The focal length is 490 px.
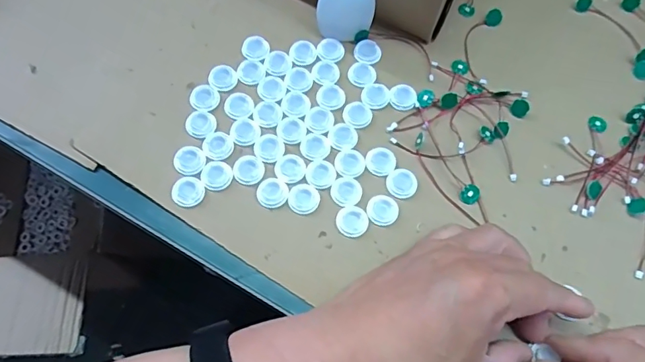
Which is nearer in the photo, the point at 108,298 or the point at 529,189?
the point at 529,189

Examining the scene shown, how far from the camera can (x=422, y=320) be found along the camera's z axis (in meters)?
0.269

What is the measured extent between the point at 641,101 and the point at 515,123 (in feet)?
0.368

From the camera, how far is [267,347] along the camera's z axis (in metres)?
0.271

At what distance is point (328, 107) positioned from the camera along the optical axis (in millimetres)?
390

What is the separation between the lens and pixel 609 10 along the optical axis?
0.442m

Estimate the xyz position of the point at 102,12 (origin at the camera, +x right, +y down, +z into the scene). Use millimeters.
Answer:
(-186, -143, 414)

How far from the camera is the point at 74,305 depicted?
0.746m

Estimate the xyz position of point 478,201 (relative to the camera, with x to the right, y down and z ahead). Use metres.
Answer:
(0.117, 0.016, 0.365)

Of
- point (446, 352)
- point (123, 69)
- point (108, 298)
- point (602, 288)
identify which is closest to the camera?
point (446, 352)

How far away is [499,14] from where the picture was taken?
429 millimetres

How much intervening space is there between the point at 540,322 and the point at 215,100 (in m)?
0.284

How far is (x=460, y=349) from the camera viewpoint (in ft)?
0.868

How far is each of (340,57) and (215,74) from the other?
0.104 m

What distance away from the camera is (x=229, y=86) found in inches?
15.41

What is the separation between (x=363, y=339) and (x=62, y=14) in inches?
14.18

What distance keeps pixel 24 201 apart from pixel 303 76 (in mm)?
948

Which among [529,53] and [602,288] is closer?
[602,288]

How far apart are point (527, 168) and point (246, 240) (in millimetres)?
221

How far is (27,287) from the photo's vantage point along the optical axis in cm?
75.8

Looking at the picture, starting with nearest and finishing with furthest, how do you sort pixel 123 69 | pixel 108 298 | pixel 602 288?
1. pixel 602 288
2. pixel 123 69
3. pixel 108 298

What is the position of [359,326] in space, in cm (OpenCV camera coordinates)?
(2.0, 8.1, 27.2)
